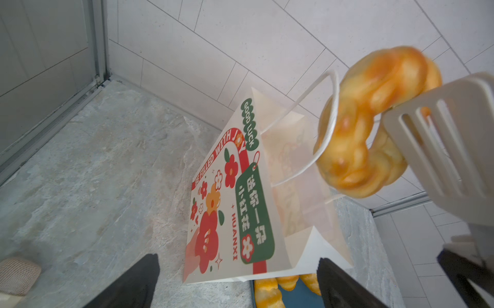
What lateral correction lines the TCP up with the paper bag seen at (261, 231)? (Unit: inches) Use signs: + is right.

+0.9

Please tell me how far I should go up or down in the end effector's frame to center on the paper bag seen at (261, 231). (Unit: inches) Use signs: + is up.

-1.7

